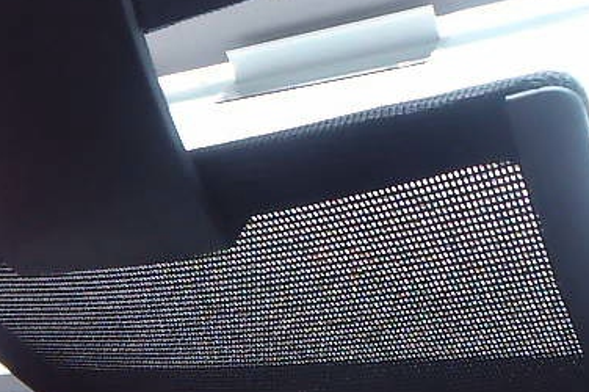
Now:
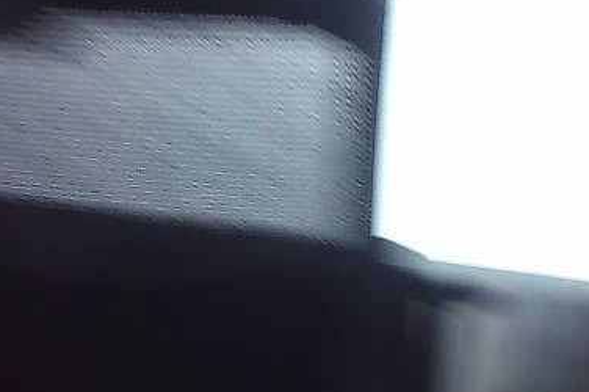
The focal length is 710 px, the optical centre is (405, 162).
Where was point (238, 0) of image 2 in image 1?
[423, 152]
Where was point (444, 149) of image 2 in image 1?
out of view
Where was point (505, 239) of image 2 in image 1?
out of view
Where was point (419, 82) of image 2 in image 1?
out of view
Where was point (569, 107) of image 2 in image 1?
out of view
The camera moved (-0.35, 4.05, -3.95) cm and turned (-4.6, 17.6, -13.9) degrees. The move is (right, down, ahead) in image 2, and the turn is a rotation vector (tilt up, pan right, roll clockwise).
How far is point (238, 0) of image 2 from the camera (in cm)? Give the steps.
In image 1: (423, 152)
Lens distortion: small
Corrected for the turn = (423, 152) rotated by (4.6, -17.6, 13.9) degrees = (210, 71)
Parallax in y = 71 − 0 = 71 px
Pixels from centre = 71 − 162 = -91 px
Depth = (focal length × move down − pixels from centre × move ahead) / parallax = (710 × 4.05 − (-91) × (-3.95)) / 71 = (2875.5 − 359.45) / 71 = 2516.05 / 71 = 35.4 cm
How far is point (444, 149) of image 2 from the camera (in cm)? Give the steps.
In image 1: out of view, so can't triangulate
Estimated depth ≈ 62.9 cm
